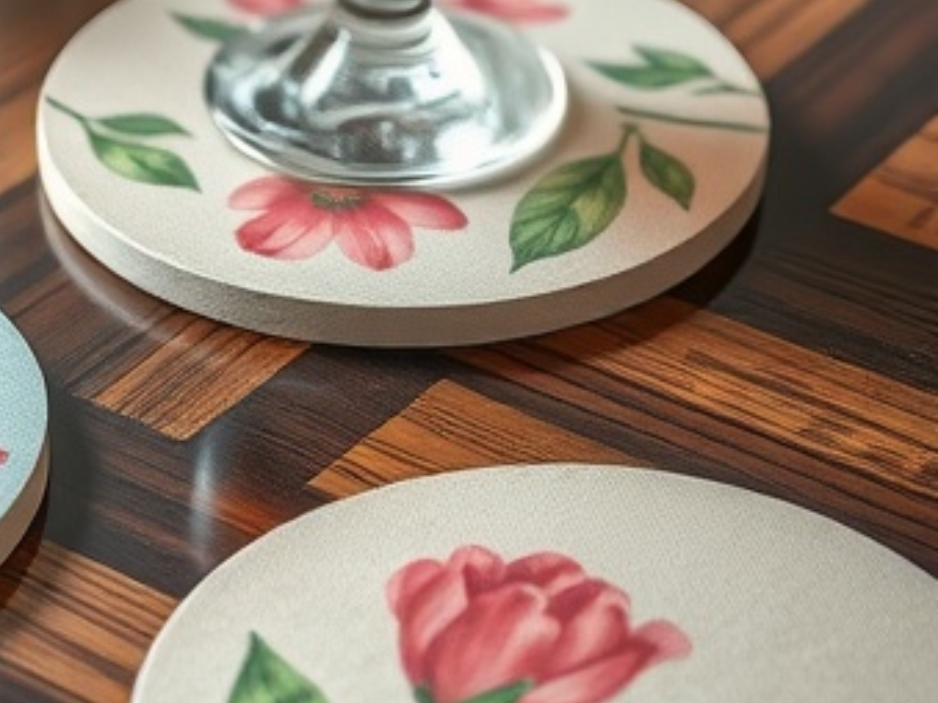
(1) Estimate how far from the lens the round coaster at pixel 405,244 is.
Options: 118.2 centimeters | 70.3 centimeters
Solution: 70.3 centimeters
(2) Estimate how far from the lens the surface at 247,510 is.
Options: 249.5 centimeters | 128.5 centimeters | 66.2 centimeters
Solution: 66.2 centimeters
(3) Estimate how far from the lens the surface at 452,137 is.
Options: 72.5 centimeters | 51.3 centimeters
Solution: 72.5 centimeters
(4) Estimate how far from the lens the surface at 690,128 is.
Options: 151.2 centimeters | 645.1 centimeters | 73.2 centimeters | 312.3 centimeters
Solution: 73.2 centimeters
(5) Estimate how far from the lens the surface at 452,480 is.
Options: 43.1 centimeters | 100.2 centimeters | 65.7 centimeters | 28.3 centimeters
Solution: 65.7 centimeters
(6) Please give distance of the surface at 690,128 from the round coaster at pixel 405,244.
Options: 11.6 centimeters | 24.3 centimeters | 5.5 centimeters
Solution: 5.5 centimeters
